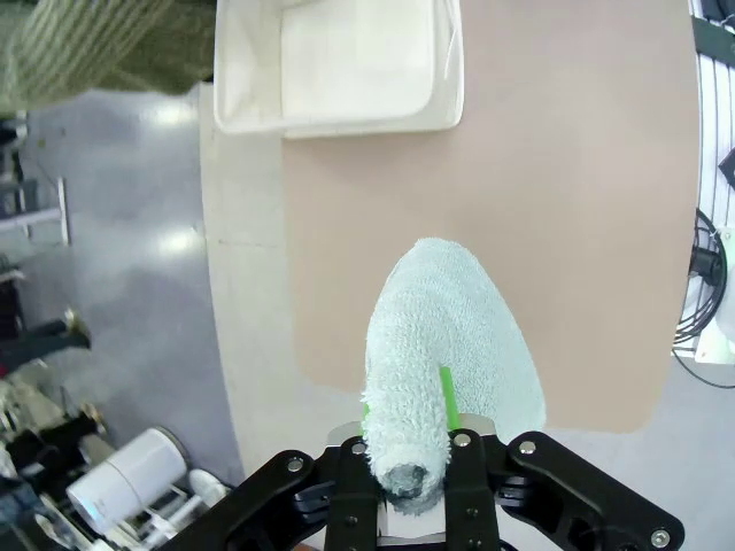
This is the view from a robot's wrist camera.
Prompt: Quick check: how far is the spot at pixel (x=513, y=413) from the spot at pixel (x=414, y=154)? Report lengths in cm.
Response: 40.8 centimetres

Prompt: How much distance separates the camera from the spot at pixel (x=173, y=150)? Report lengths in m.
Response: 1.872 metres

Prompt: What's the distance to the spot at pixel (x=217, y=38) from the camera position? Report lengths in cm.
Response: 45.6 centimetres

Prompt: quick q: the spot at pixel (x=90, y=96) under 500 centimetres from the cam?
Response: yep

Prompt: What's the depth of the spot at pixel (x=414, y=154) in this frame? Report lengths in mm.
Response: 539 millimetres

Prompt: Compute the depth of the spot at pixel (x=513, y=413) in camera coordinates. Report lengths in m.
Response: 0.209 metres

